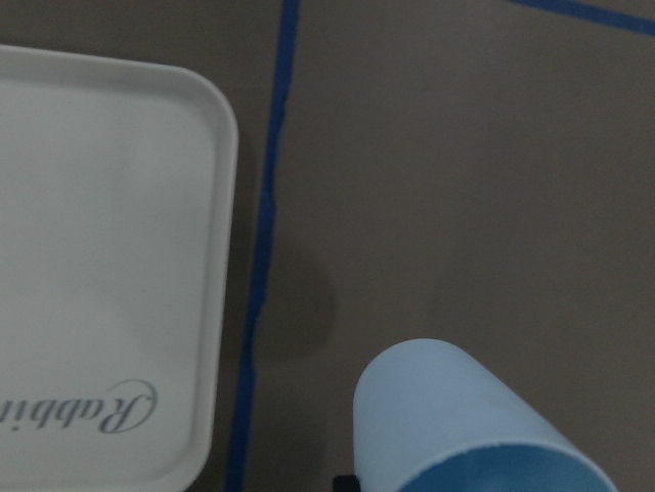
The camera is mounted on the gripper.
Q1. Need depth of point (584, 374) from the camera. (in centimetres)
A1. approximately 32.5 centimetres

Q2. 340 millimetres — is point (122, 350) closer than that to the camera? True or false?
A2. true

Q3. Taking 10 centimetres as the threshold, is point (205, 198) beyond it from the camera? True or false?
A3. true

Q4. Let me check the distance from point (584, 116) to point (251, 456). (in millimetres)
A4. approximately 302 millimetres

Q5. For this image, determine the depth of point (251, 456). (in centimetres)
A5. approximately 27.1 centimetres

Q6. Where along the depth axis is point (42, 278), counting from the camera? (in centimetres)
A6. approximately 24.0 centimetres

